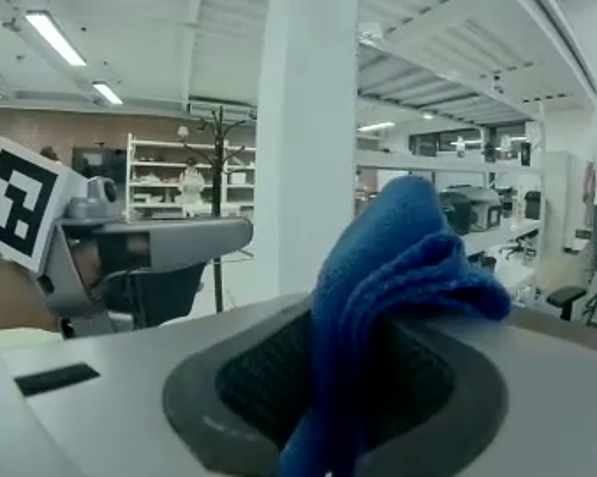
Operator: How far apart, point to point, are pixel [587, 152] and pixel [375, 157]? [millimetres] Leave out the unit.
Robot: 5012
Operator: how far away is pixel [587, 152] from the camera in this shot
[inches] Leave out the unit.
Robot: 107.5
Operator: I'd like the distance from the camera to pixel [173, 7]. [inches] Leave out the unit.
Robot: 69.6
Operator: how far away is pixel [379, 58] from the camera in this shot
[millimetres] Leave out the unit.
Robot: 842
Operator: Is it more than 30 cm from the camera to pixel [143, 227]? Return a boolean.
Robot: False
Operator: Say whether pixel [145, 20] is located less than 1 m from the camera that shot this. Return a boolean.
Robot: False
